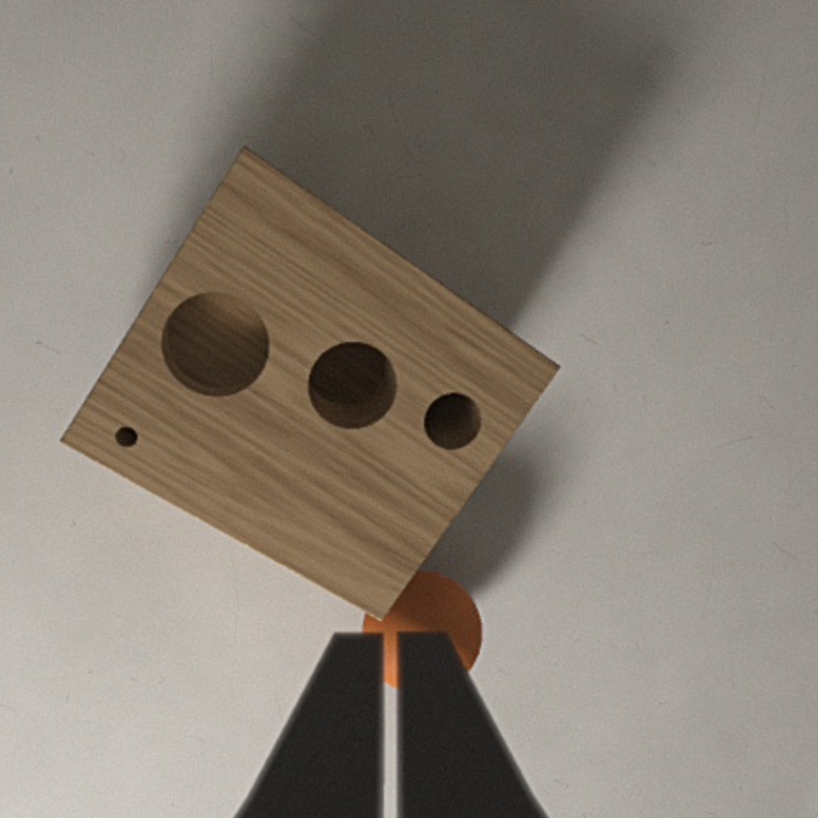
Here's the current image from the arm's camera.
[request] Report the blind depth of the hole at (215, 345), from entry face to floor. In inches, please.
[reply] 0.5
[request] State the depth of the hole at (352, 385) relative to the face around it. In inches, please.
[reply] 1.2
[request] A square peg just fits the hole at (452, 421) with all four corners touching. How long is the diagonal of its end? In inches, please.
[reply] 0.7
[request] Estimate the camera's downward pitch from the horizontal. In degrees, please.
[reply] 74
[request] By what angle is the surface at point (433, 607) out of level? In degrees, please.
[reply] 51
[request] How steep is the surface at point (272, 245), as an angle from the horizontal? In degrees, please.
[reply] 0
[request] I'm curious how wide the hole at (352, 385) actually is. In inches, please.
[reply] 1.0
